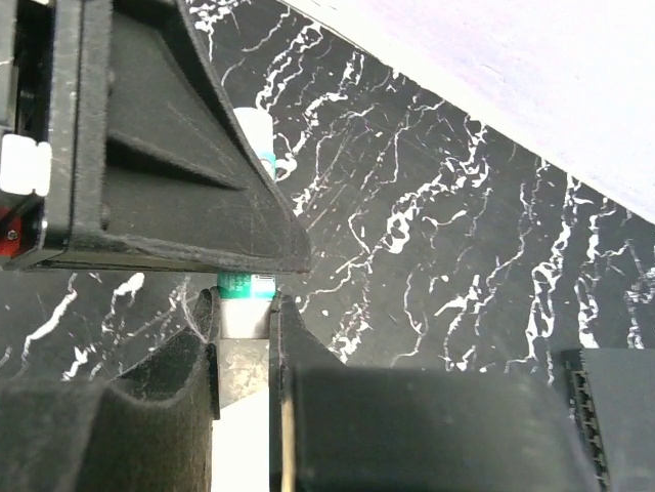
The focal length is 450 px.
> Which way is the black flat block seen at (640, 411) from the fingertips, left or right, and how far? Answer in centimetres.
right: 33.3cm
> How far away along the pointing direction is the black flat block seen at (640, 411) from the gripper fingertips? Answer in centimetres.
5.4cm
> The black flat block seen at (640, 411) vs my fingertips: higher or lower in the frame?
lower
